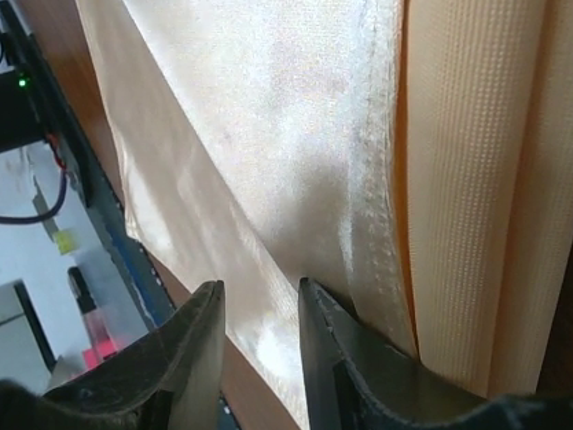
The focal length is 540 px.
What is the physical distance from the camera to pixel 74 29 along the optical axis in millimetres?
295

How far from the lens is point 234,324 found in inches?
8.71

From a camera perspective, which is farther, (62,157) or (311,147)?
(62,157)

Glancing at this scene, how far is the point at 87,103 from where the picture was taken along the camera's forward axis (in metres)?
0.343

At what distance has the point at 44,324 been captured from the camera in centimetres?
242.2

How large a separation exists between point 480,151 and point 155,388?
5.6 cm

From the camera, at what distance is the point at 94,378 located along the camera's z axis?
0.258 feet

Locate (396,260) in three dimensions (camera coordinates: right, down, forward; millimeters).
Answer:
(21, 9, 102)

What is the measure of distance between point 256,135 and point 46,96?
0.350 m

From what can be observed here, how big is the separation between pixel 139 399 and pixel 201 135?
118mm

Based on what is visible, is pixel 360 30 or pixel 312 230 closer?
pixel 360 30

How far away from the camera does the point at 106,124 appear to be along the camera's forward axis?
0.315 metres

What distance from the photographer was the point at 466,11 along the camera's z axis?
0.227 ft

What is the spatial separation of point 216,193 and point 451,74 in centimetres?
12.3

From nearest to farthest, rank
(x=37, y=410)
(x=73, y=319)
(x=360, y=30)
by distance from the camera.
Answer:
(x=37, y=410) → (x=360, y=30) → (x=73, y=319)

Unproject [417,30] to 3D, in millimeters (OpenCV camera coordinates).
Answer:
(19, -26, 78)

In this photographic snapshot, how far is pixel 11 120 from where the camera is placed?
42.8 cm

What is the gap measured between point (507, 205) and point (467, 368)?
1.37 inches

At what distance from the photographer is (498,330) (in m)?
0.092

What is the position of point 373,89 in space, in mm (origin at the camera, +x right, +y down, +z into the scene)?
(15, -21, 93)

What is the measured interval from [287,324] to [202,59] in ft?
0.280

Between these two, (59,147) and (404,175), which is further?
(59,147)

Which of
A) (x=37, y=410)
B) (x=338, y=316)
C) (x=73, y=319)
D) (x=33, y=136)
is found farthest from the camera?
(x=73, y=319)
